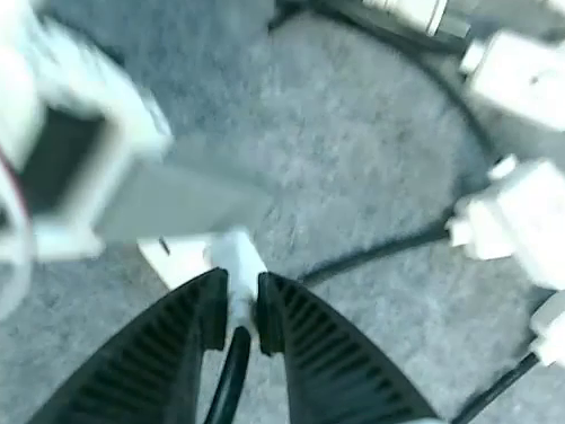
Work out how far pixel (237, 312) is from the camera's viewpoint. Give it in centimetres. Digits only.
12.7
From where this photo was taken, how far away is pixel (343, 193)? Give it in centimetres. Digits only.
24.8
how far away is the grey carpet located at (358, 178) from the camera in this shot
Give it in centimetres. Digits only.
24.9
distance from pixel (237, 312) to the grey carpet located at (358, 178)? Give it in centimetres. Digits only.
13.8
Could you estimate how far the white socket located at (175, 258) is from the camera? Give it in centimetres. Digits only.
22.0
